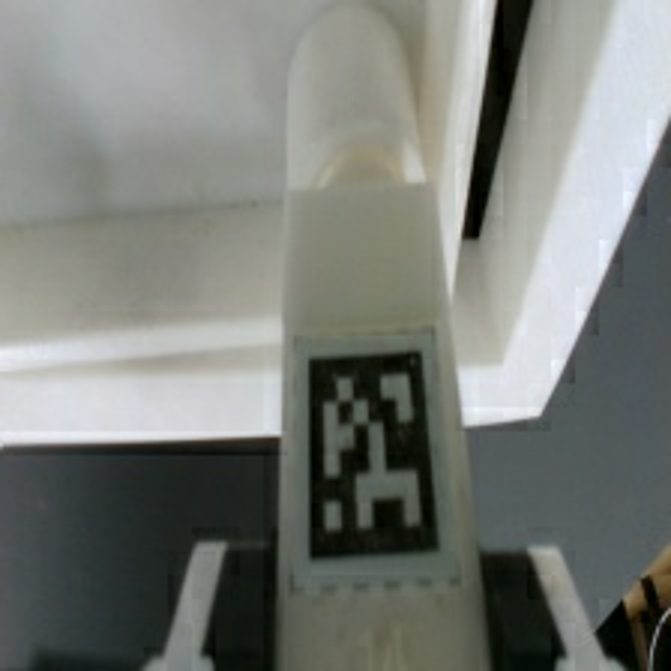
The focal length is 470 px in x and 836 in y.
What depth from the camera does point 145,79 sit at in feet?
0.400

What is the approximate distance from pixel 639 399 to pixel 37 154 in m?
0.237

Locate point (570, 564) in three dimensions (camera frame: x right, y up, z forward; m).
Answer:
(0.143, -0.082, 0.295)

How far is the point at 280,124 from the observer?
13.0 centimetres

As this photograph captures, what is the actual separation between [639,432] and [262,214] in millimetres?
192

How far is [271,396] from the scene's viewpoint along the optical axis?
144 millimetres

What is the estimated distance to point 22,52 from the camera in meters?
0.116

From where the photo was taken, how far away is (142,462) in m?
0.215

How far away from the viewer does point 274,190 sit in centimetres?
14.1

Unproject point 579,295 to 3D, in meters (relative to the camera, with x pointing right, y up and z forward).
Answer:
(0.065, 0.005, 0.129)

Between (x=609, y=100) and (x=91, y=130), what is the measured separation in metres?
0.127

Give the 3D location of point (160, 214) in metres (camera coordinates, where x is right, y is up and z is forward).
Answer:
(-0.054, 0.020, 0.143)

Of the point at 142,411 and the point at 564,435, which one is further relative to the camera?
the point at 564,435

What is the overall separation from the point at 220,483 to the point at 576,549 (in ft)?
0.690

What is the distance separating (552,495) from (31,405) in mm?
235

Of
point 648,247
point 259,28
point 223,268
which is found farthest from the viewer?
point 648,247

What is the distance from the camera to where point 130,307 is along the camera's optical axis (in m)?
0.133

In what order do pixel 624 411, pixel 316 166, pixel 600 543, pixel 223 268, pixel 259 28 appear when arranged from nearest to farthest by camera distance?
pixel 316 166, pixel 259 28, pixel 223 268, pixel 624 411, pixel 600 543

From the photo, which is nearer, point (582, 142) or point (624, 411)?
point (582, 142)

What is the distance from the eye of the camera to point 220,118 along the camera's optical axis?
0.128 meters

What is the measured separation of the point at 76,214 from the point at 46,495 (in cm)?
12.0

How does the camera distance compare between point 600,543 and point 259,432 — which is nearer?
point 259,432

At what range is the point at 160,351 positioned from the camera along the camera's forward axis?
13.3 centimetres
